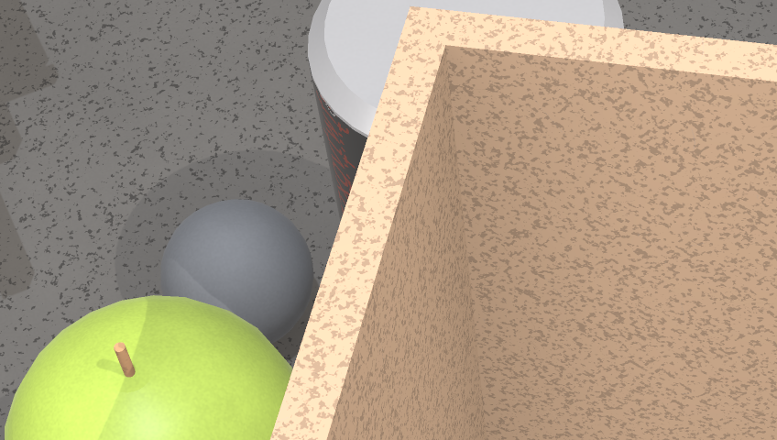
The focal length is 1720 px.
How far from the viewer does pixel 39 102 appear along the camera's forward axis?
0.521 metres

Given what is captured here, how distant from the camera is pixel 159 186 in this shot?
0.496m

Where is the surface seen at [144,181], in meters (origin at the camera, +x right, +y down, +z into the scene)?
(-0.071, -0.011, 0.498)

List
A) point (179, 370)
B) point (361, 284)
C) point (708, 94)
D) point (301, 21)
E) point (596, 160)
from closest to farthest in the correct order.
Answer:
point (361, 284) < point (708, 94) < point (596, 160) < point (179, 370) < point (301, 21)

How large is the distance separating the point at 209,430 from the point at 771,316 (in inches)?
4.89

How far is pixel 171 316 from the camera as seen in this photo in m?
0.390

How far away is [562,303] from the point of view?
337 millimetres

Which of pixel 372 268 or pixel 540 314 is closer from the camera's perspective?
pixel 372 268

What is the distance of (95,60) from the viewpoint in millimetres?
530

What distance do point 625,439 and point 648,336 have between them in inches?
1.63

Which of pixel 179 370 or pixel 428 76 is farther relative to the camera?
pixel 179 370

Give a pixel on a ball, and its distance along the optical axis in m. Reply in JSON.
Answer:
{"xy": [241, 264], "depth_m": 0.429}

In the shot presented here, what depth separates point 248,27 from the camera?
0.532 meters

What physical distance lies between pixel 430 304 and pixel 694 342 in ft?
0.209

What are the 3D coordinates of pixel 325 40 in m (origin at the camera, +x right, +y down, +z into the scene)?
(-0.013, -0.037, 0.356)

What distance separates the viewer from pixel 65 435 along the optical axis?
1.226ft

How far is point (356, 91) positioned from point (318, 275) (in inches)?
5.20

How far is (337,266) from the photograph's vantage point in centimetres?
26.0
